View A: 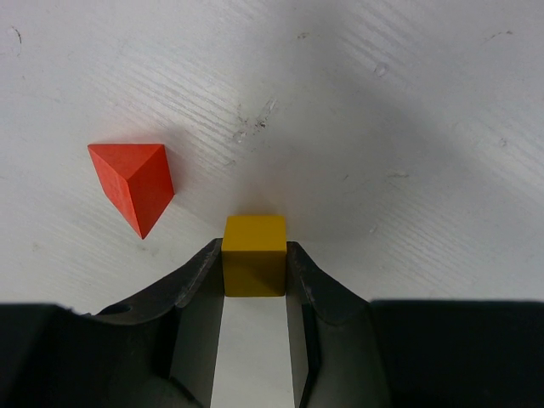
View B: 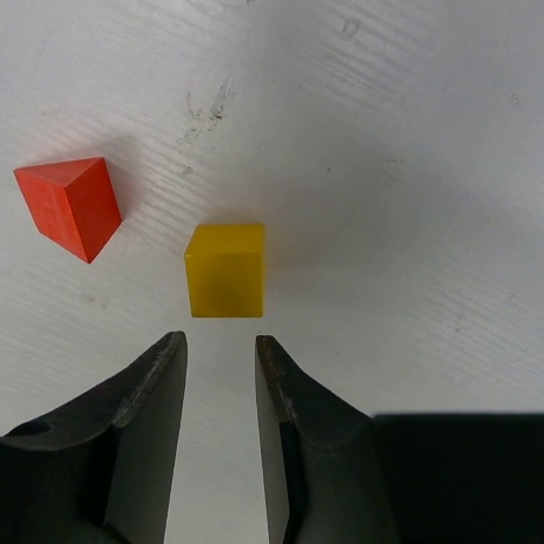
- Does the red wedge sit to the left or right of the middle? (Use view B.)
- left
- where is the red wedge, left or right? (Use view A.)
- left
